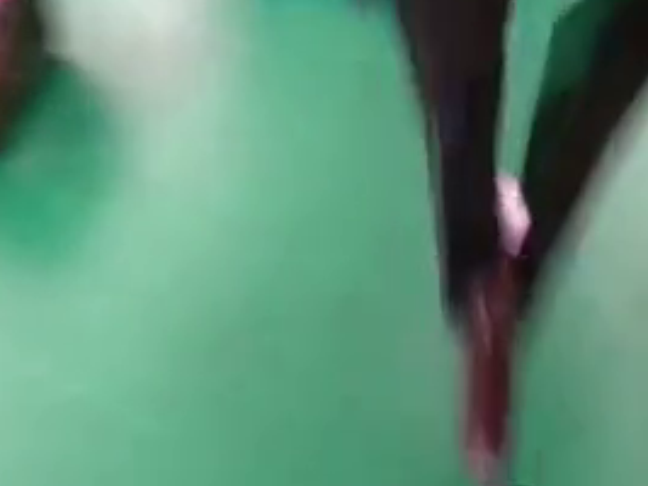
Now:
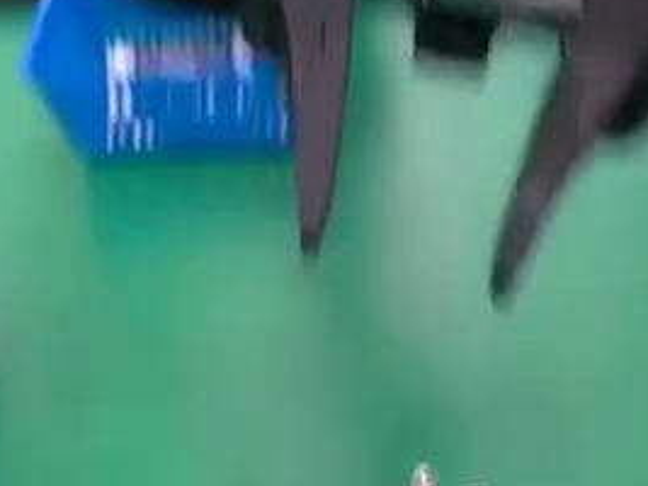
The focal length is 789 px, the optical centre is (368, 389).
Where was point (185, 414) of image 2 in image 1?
[266, 130]
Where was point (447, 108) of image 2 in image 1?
out of view
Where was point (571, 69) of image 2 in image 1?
moved
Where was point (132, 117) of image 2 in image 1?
out of view
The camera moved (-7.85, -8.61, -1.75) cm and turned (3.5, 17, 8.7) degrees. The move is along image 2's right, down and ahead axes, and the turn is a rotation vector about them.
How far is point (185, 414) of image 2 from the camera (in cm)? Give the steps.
Match in image 1: (266, 130)
Lens distortion: small
With the camera's turn undone = (266, 130) rotated by (-3.5, -17, -8.7) degrees = (-23, 199)
Disparity in y = 199 - 414 = -215 px
Pixels from centre = 199 - 389 = -190 px
Depth = (focal length · move down - pixels from centre · move ahead) / disparity = (789 · (-8.61) - (-190) · (-1.75)) / (-215) = (-6793.29 - 332.5) / (-215) = -7125.79 / (-215) = 33.1 cm
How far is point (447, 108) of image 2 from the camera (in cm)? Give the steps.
Match in image 1: out of view, so can't triangulate
Estimated depth ≈ 45.7 cm
